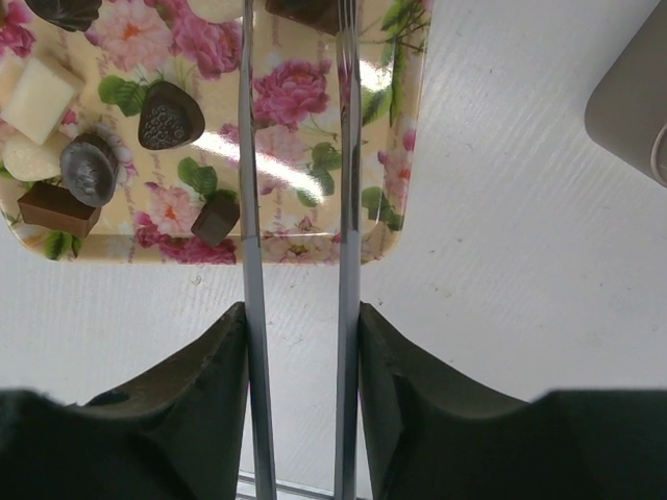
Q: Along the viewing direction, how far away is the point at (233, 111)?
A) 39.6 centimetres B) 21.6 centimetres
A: B
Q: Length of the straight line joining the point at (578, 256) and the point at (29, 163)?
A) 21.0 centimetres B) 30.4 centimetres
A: B
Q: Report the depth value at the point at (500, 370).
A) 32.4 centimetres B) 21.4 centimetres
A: A
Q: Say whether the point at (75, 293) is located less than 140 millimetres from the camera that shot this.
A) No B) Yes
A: A
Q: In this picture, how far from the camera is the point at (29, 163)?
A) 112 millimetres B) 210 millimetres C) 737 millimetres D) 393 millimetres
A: B
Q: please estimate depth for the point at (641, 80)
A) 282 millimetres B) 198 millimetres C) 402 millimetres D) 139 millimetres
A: B
